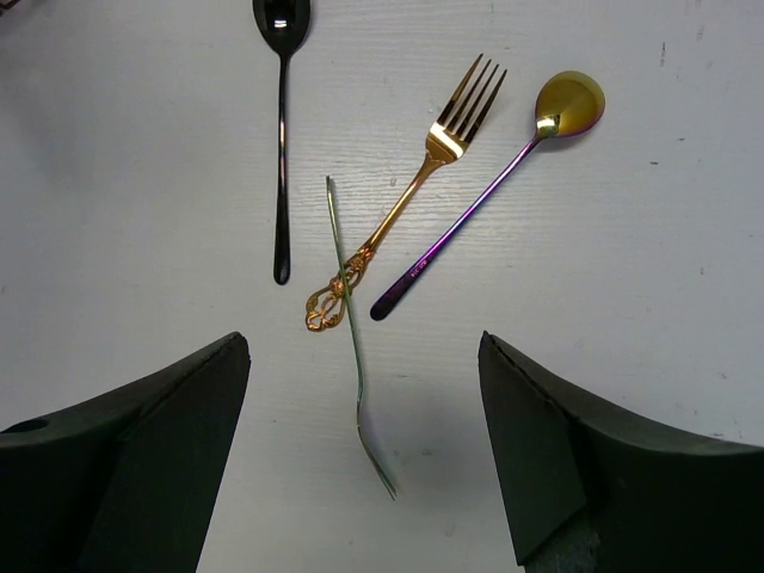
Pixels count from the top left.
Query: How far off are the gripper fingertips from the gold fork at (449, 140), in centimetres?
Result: About 20.0 cm.
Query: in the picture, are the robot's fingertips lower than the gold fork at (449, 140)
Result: Yes.
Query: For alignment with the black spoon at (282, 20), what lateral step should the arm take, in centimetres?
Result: 6.1 cm to the left.
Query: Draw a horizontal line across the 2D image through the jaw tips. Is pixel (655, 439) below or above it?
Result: Below.
